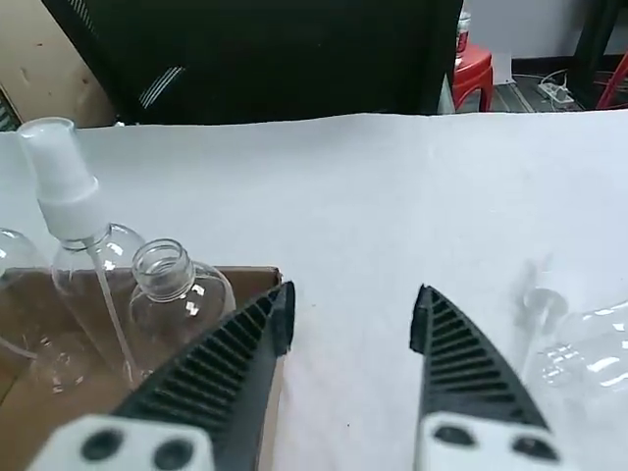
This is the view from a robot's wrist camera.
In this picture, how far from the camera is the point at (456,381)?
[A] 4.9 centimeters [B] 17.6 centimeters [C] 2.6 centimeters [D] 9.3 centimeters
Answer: D
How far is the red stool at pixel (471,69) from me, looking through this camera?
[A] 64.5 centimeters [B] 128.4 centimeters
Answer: B
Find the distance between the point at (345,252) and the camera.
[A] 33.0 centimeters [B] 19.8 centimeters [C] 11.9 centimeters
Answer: A
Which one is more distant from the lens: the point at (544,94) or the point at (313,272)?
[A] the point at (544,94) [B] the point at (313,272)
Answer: A
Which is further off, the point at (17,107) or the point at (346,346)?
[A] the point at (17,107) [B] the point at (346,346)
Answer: A
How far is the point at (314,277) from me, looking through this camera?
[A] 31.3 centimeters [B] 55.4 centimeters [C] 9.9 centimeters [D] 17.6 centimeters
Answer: A
